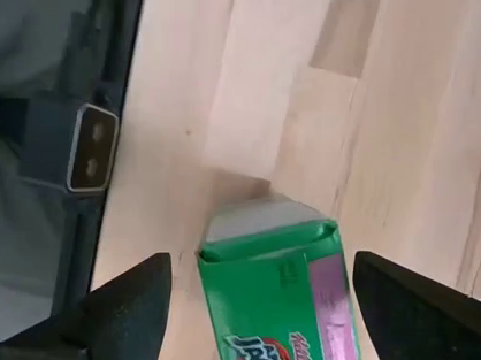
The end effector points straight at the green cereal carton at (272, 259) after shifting 0.001 metres to the right and 0.004 metres up.
